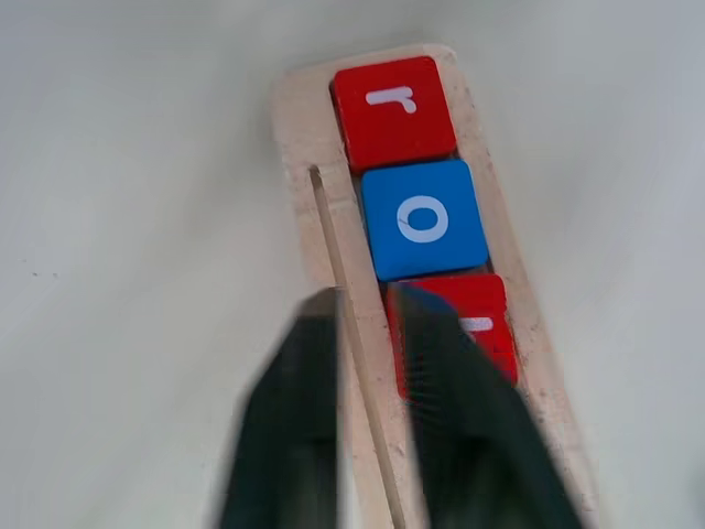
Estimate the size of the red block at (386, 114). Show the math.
Real size ≈ 3.1 cm
Endpoints: (342, 123), (445, 103)
Size in the image = √((445 − 342)² + (123 − 103)²) = 105 px
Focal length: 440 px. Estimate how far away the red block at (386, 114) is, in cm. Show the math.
Depth = focal length × real size / size in the image = 440 × 3.1 / 105 = 13.0 cm
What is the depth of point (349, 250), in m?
0.12
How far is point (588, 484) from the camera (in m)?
0.11
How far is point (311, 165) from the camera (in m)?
0.13
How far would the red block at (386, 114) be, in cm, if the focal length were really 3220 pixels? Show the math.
Depth = focal length × real size / size in the image = 3220 × 3.1 / 105 = 95.1 cm
